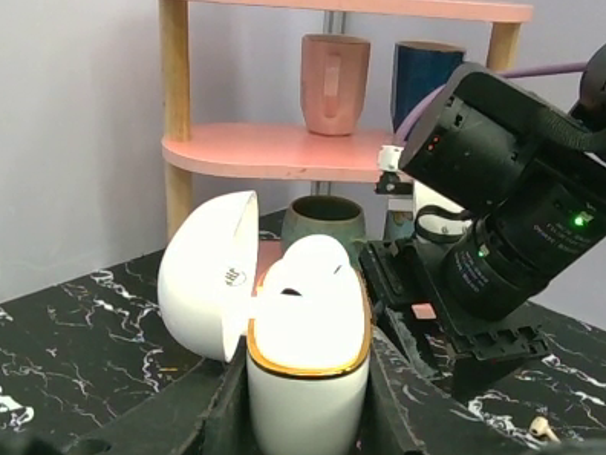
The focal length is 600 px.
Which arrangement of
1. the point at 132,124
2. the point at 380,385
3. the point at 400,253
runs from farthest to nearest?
the point at 132,124 > the point at 400,253 > the point at 380,385

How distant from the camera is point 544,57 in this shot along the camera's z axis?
0.77 m

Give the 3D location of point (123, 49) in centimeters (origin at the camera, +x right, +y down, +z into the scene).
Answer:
(-21.5, -21.1, 72.8)

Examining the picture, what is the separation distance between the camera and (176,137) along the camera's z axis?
0.68m

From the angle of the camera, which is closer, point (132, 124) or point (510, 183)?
point (510, 183)

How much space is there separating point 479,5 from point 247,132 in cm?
29.9

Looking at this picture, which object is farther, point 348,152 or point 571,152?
point 348,152

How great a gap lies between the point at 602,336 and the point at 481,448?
74.0 cm

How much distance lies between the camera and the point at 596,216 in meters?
0.30

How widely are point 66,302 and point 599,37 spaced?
71.5 centimetres

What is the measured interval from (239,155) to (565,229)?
1.318ft

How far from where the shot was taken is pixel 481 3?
61.0cm

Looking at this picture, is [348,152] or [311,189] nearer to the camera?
[348,152]

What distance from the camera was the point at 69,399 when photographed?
557 mm

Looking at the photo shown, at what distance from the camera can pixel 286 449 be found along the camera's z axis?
0.347 feet

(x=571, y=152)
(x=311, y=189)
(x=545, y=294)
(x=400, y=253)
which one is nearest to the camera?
(x=571, y=152)

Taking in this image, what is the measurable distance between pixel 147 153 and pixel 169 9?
0.23m

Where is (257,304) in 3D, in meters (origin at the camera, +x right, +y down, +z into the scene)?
(-0.009, 0.015, 0.115)

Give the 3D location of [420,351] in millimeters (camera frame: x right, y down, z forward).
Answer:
(72, 77, 364)

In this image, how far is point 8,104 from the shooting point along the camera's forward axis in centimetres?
64.7

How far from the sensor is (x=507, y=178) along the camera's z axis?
0.30m

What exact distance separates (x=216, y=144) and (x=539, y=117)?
0.44 m

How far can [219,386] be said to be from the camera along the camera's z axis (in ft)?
0.33
